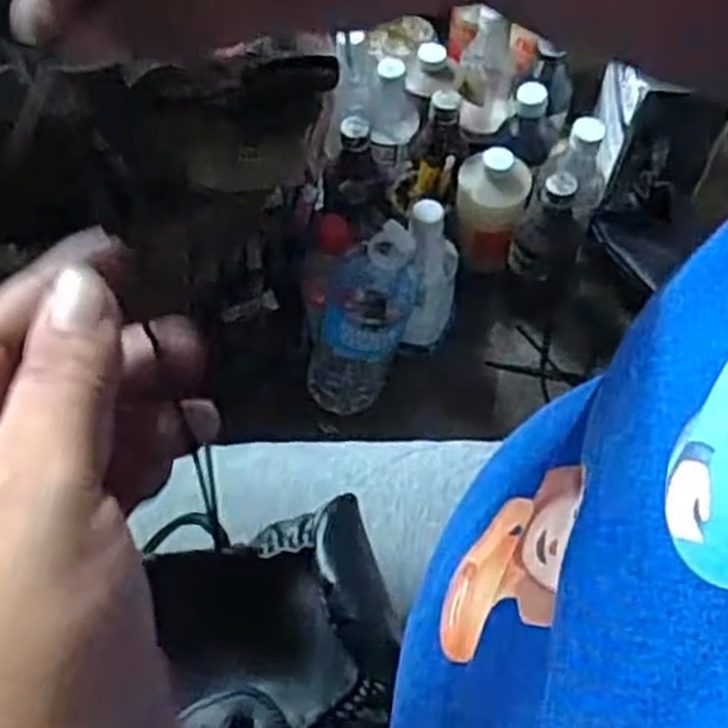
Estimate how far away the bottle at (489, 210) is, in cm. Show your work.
Opposite edges: (505, 147), (468, 267)
Real size ≈ 13.0 cm
Size in pixels = √((505 − 468)² + (267 − 147)²) = 126 px
Focal length ≈ 890 px
Distance from the camera = focal length × real size / size in pixels = 890 × 13.0 / 126 = 91.8 cm
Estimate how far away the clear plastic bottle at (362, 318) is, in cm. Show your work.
Opposite edges: (395, 220), (330, 414)
Real size ≈ 18.7 cm
Size in pixels = √((395 − 330)² + (414 − 220)²) = 205 px
Distance from the camera = focal length × real size / size in pixels = 890 × 18.7 / 205 = 81.2 cm
